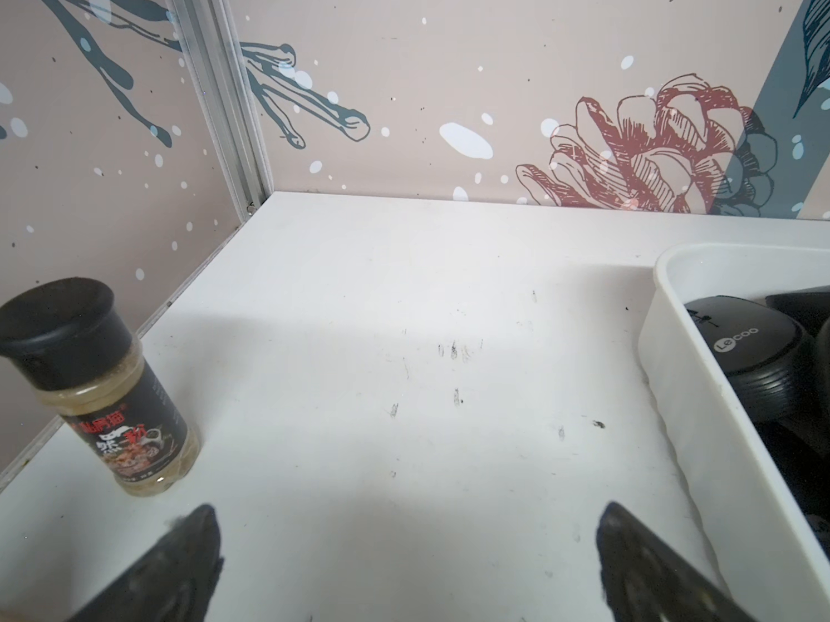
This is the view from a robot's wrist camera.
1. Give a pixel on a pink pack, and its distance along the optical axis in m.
I can't see the pink pack here.
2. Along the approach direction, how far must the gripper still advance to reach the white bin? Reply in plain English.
The gripper's remaining advance to be level with the white bin is 0.078 m.
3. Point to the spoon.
I'd need a view that shows the spoon, and this one doesn't.
